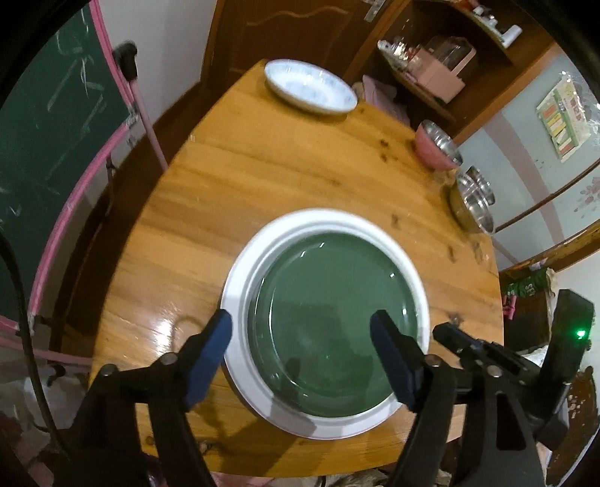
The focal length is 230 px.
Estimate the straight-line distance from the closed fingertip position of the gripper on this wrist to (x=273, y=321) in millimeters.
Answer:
64

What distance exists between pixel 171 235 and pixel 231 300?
87 millimetres

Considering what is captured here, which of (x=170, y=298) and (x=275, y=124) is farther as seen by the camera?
(x=275, y=124)

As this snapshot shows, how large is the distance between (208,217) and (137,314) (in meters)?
0.114

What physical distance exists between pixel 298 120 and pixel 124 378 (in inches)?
14.43

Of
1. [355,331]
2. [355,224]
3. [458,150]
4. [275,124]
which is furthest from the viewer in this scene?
[458,150]

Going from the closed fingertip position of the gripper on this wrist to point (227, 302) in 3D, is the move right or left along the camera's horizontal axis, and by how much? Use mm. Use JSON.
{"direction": "left", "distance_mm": 55}

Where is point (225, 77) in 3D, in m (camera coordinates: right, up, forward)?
(-0.476, 1.159, 1.127)

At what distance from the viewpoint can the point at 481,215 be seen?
396 mm

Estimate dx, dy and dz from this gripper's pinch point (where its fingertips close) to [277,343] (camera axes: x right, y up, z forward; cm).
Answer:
(-1.7, -3.9, 5.2)

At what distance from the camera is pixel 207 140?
0.801ft

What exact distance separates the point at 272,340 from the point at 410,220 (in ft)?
0.871

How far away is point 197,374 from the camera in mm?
71

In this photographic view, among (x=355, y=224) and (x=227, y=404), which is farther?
(x=355, y=224)

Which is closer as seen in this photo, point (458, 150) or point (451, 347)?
point (451, 347)

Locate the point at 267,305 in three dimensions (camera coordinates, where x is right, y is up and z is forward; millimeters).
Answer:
(-26, -42, 189)

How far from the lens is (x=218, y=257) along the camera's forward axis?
202 millimetres

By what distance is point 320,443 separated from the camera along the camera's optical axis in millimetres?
167

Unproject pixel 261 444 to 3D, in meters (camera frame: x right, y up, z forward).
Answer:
(-0.032, -0.167, 0.151)

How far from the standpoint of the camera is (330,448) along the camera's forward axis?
0.548 feet

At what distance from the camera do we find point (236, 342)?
166mm

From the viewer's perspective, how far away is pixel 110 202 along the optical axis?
2.397 feet

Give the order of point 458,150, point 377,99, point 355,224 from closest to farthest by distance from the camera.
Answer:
point 355,224 → point 458,150 → point 377,99

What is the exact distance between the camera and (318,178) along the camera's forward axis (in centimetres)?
28.0

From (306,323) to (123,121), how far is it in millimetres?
537

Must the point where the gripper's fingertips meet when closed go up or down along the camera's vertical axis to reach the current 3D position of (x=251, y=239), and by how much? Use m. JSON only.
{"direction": "up", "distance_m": 0.048}

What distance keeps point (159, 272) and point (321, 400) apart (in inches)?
7.13
